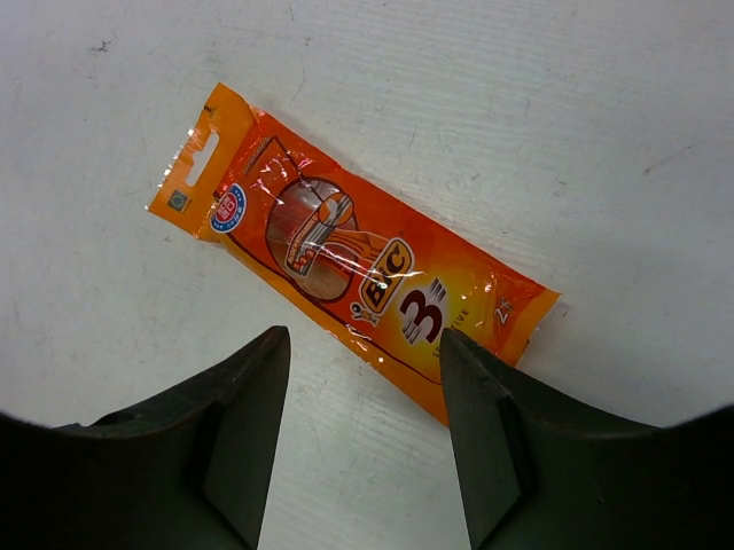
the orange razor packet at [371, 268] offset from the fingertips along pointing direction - 4.5 cm
